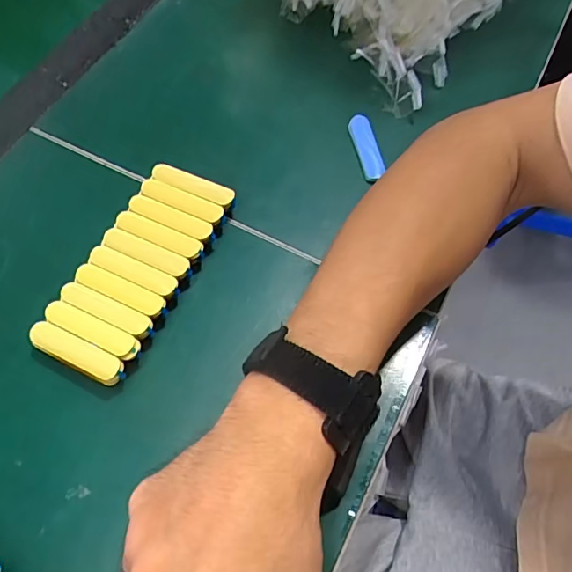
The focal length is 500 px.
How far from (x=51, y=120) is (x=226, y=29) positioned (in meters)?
0.193

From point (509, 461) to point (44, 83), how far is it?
0.532m

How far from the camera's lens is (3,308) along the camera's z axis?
32.8 centimetres

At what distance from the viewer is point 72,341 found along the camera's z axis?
0.302 meters

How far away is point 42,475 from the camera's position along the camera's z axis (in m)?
0.287

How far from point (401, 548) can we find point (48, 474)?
318 mm

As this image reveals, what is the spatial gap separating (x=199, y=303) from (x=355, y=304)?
0.128m

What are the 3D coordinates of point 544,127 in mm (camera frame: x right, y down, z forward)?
(145, -89, 282)

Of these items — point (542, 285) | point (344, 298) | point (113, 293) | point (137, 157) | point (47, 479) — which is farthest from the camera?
point (542, 285)

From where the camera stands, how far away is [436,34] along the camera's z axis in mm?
441

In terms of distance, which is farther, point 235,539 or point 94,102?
point 94,102

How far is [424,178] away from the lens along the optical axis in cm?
28.2

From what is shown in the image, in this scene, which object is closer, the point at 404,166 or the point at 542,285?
the point at 404,166

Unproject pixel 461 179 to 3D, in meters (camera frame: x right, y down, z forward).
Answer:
(0.099, -0.060, 0.282)

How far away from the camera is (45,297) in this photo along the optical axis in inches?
12.88

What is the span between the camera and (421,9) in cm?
42.7

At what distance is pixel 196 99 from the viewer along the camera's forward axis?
1.425ft

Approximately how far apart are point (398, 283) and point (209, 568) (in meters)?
0.153

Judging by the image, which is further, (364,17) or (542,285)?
(542,285)

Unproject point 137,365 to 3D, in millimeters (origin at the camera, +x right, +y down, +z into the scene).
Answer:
(-93, 50, 314)

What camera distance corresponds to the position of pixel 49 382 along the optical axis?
0.309 m

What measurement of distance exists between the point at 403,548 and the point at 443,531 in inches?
1.70

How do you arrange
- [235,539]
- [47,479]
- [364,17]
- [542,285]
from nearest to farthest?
[235,539] → [47,479] → [364,17] → [542,285]
